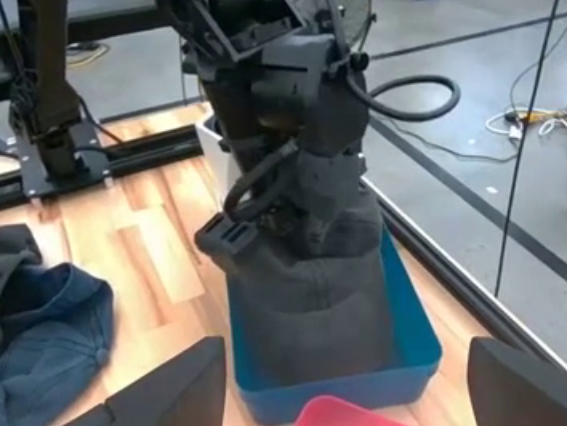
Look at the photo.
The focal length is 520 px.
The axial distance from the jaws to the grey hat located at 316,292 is 34.6 centimetres.
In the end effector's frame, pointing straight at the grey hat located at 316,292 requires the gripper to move down.
